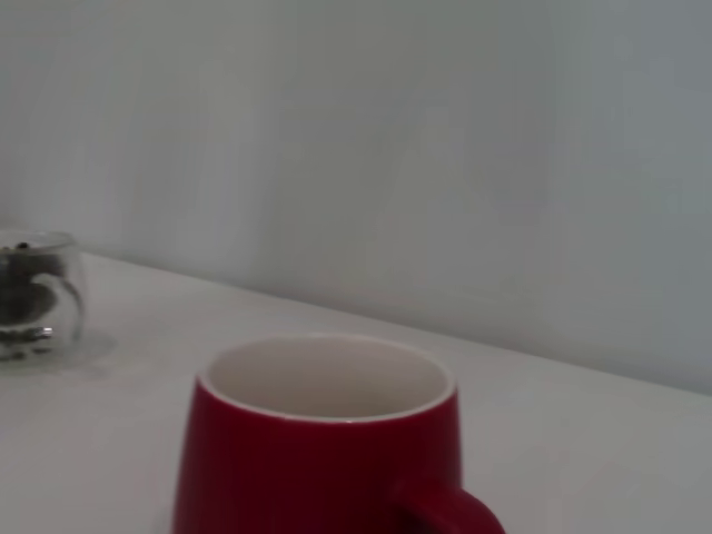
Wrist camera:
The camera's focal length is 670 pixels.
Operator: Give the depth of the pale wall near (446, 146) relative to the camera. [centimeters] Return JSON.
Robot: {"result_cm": 52.7}
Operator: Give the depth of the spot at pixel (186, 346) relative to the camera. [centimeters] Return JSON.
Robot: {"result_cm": 47.3}
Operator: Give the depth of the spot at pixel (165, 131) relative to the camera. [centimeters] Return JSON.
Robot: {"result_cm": 67.8}
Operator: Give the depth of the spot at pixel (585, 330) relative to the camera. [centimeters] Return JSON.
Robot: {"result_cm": 50.1}
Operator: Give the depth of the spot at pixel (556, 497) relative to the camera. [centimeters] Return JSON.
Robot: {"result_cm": 30.5}
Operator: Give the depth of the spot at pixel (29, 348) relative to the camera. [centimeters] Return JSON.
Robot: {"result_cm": 41.5}
